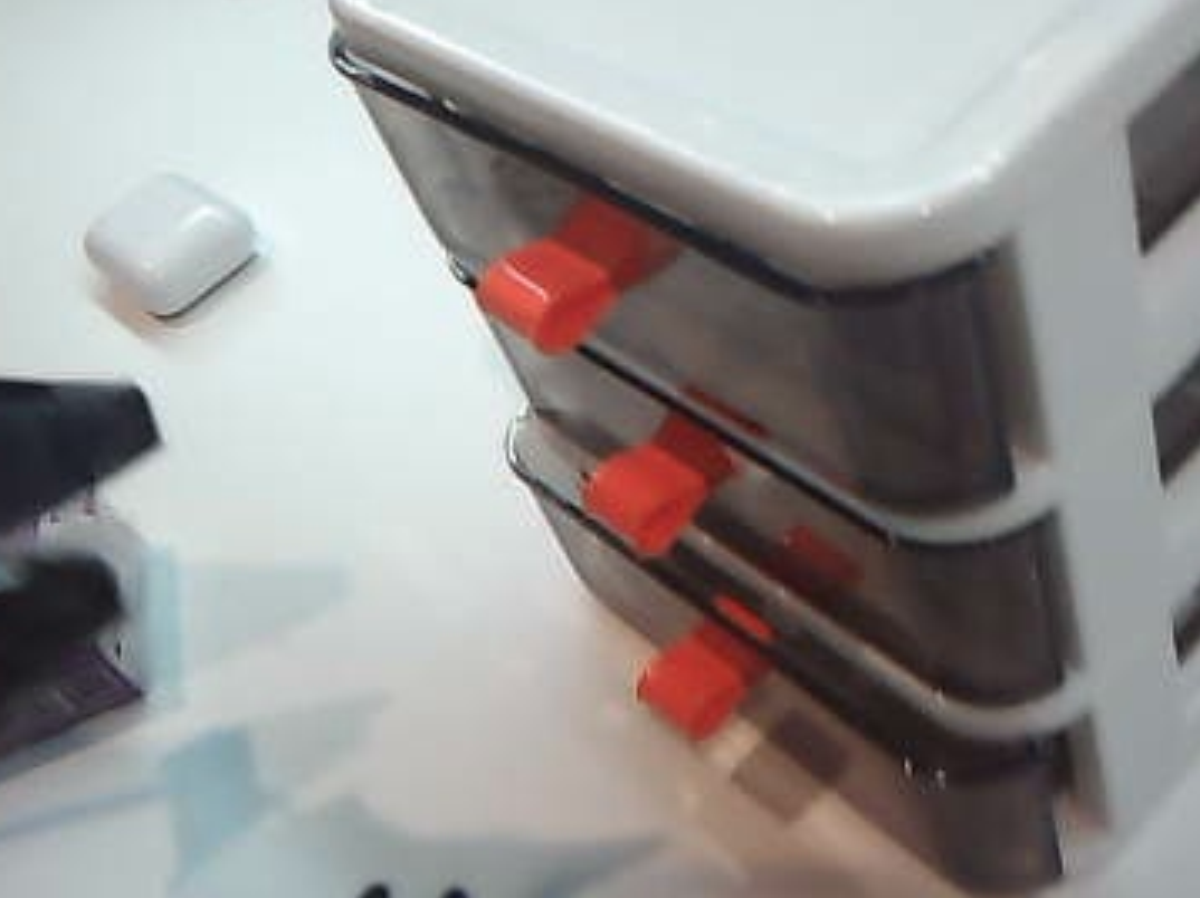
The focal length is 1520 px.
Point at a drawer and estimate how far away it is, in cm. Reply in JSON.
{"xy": [980, 129], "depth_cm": 17.8}
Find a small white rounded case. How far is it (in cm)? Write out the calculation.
Position in the image: (172, 242)
Endpoints: (123, 289), (216, 197)
Size in the image = √((216 - 123)² + (289 - 197)²) = 131 px
Physical size ≈ 4.1 cm
Distance from the camera = focal length × physical size / size in the image = 1520 × 4.1 / 131 = 47.6 cm
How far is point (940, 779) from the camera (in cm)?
25.2
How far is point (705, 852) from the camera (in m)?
0.300
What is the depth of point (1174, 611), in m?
0.249
